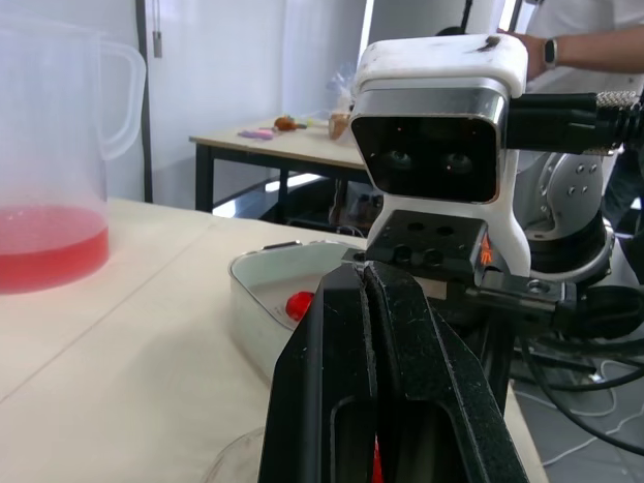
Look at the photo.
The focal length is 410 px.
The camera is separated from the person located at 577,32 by 36.0 in.
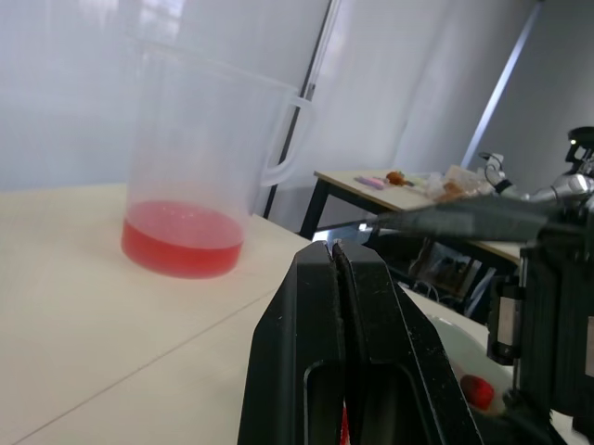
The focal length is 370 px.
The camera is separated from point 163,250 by 18.3 in.
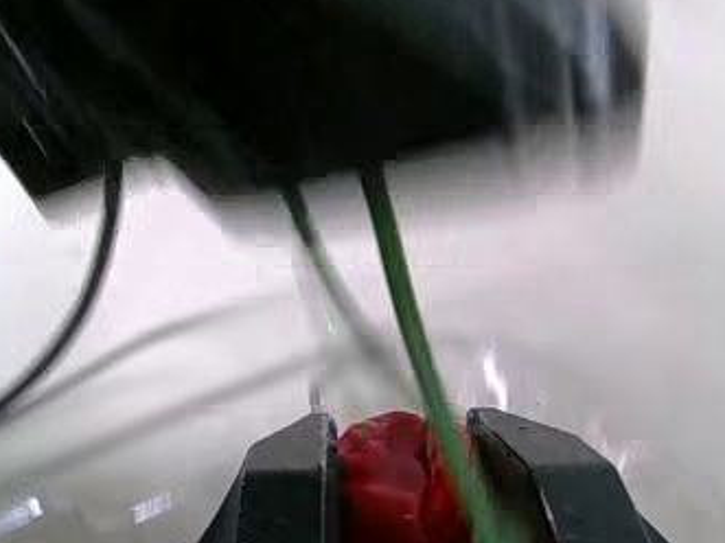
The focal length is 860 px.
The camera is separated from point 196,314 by 11.8 in.
